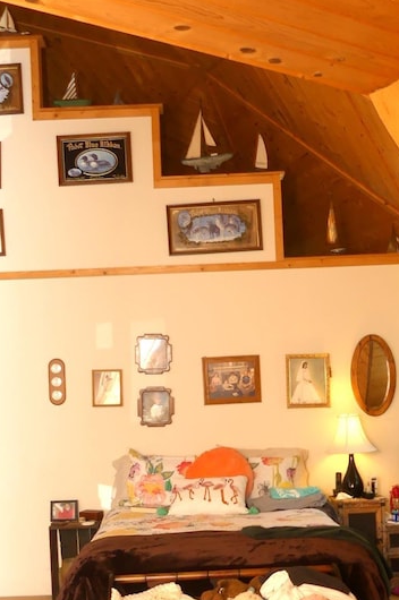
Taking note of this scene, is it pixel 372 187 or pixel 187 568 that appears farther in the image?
pixel 372 187

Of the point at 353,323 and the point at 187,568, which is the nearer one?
the point at 187,568

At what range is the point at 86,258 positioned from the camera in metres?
6.66

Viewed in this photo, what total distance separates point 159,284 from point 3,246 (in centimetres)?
121

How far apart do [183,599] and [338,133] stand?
3.49m

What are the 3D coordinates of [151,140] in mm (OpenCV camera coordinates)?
(-367, -1203, 6734)

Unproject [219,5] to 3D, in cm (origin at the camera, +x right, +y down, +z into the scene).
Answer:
(4, -60, 183)

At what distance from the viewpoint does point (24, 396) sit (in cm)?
655

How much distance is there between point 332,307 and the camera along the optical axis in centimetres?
665

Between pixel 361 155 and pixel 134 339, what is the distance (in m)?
2.12

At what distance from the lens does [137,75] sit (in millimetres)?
7437

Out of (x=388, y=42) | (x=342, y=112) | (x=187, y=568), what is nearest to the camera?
(x=388, y=42)

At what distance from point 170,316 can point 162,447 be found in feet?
3.27

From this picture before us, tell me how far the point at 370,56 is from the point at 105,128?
4.83 metres

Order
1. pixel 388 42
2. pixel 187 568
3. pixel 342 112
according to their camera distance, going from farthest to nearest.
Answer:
pixel 342 112
pixel 187 568
pixel 388 42

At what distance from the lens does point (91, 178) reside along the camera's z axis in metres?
6.69

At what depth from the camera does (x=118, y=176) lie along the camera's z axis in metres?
6.68

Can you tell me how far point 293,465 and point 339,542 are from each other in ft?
5.47

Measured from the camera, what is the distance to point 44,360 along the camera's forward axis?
21.6 feet

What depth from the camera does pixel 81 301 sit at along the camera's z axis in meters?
6.63

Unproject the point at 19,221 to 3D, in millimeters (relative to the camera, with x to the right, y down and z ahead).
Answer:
(-1366, -595, 6686)

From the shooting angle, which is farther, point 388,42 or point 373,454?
point 373,454

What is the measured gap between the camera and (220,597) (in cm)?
402
